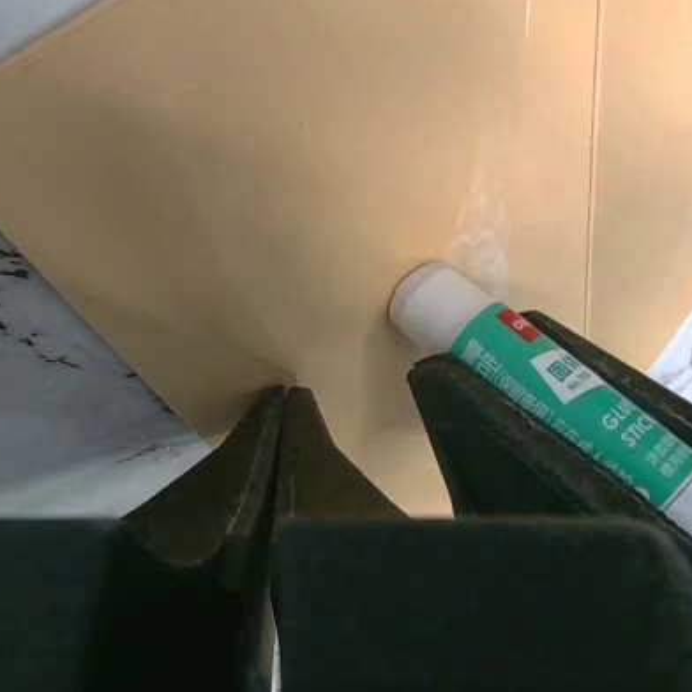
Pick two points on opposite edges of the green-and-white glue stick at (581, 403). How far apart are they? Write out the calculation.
True size ≈ 1.3 cm
Edge pixels: (560, 434), (599, 379)
Apparent size = √((599 − 560)² + (434 − 379)²) = 67 px
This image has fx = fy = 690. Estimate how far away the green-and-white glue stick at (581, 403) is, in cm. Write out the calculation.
Distance = focal length × true size ÷ apparent size = 690 × 1.3 ÷ 67 = 13.4 cm
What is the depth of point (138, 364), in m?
0.123
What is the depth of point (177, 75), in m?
0.095
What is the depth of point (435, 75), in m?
0.121
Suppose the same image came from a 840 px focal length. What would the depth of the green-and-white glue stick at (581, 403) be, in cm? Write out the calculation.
Distance = focal length × true size ÷ apparent size = 840 × 1.3 ÷ 67 = 16.3 cm
